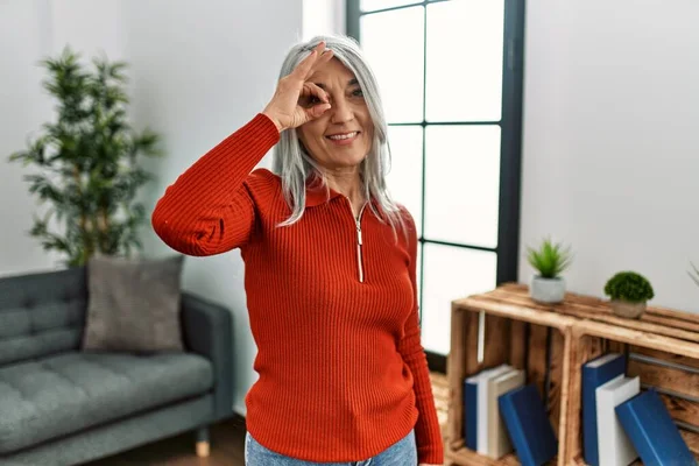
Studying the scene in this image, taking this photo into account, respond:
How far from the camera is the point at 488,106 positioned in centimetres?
223

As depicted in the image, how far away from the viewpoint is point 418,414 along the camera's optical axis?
140 cm

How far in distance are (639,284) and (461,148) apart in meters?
0.85

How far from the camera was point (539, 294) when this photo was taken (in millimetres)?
1886

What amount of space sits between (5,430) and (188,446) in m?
0.90

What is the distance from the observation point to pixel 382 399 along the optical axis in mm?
1230

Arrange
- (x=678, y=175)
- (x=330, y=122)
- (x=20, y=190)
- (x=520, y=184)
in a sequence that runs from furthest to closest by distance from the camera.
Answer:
(x=20, y=190), (x=520, y=184), (x=678, y=175), (x=330, y=122)

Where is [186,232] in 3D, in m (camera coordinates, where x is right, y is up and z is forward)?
(-0.25, 0.00, 1.04)

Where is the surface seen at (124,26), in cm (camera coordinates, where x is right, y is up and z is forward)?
(-124, 114, 366)

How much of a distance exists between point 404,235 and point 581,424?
32.8 inches

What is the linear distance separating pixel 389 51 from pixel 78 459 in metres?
1.95

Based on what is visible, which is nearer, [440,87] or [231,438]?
[440,87]

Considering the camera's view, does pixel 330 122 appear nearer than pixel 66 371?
Yes

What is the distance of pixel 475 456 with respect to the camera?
6.45 feet

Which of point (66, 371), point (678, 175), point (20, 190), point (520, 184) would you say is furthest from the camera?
point (20, 190)

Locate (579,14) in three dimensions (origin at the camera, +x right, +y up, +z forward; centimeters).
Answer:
(66, 63, 191)

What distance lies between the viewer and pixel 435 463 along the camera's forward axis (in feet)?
4.66

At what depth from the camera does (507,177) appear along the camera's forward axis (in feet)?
7.02

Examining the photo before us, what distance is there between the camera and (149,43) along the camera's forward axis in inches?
136

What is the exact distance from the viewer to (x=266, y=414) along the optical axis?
1197 millimetres

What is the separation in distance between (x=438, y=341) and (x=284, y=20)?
139 cm

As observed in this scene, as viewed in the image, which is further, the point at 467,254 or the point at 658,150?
the point at 467,254

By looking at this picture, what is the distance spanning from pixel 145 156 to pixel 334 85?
8.61ft
